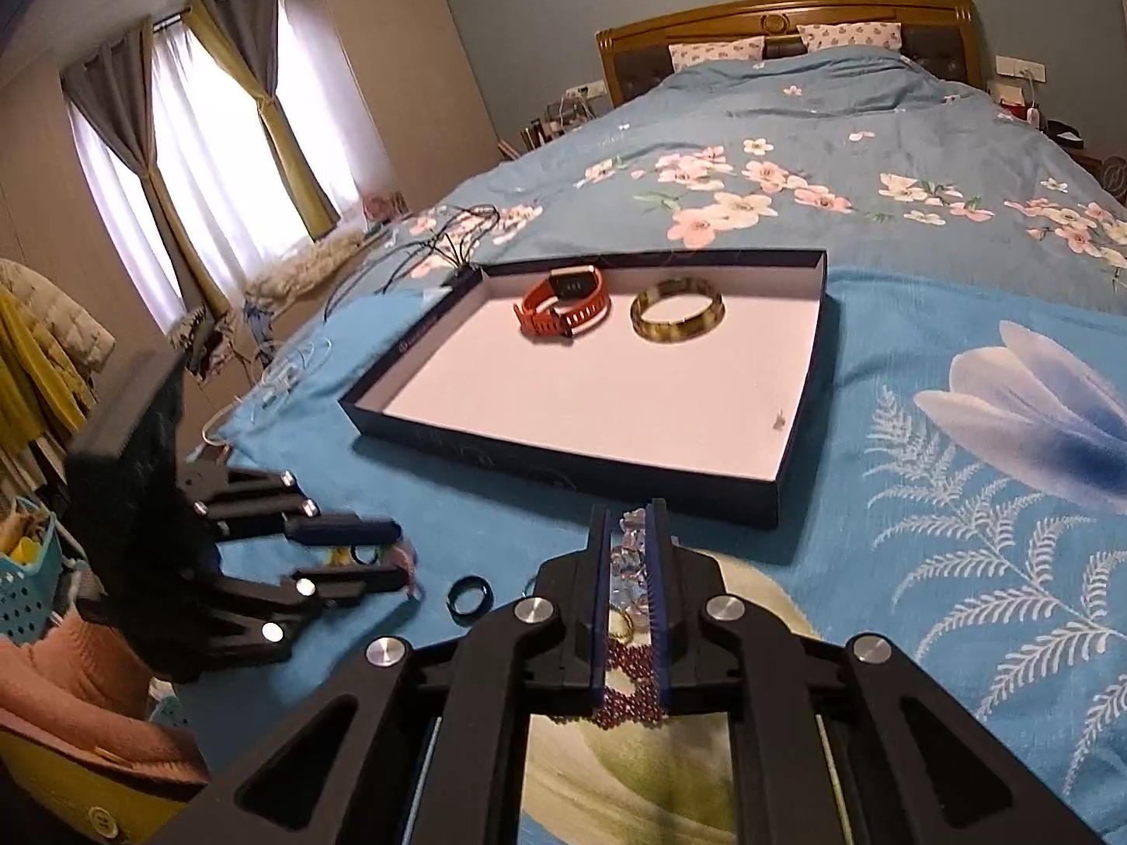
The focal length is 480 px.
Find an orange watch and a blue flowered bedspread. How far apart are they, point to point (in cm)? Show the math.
Orange watch: pixel (563, 286), depth ≈ 36.5 cm
Blue flowered bedspread: pixel (1011, 468), depth ≈ 16.0 cm
Difference in the image plane ≈ 25.1 cm
Depth difference = 36.5 - 16.0 = 20.5 cm
Total distance = √(difference in the image plane² + depth difference²) = √(25.1² + 20.5²) = 32.4 cm
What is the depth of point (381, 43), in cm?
181.0
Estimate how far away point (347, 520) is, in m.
0.20
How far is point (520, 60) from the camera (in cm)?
223.1
